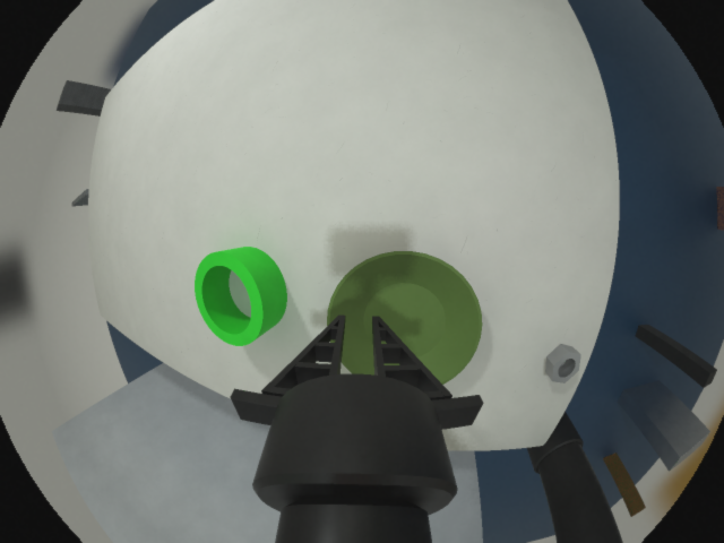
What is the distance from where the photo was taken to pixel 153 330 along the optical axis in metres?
0.36

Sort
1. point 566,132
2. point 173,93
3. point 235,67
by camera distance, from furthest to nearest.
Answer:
point 173,93 > point 235,67 > point 566,132

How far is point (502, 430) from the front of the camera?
0.23m

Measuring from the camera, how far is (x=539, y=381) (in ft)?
0.70

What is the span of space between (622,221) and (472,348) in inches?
58.88

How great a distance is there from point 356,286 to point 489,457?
1.89m

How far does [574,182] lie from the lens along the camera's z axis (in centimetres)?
16.7

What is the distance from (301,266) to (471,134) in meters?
0.22

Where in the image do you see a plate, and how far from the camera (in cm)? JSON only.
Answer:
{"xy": [411, 310], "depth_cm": 22.8}

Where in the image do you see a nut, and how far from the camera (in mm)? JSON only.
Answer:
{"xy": [567, 368], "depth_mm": 192}

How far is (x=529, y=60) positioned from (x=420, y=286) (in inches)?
11.34

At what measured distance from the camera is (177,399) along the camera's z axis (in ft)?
1.99

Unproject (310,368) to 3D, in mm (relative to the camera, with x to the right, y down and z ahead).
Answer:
(-23, 43, 101)

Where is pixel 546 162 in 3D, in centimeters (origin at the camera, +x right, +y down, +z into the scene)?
(18.1, -10.7, 17.1)

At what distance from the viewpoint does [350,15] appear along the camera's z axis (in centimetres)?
17.6

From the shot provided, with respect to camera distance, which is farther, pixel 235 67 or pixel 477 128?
pixel 235 67

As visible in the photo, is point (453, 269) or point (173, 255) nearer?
point (453, 269)

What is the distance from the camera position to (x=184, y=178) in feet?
0.88

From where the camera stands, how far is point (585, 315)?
0.610 ft
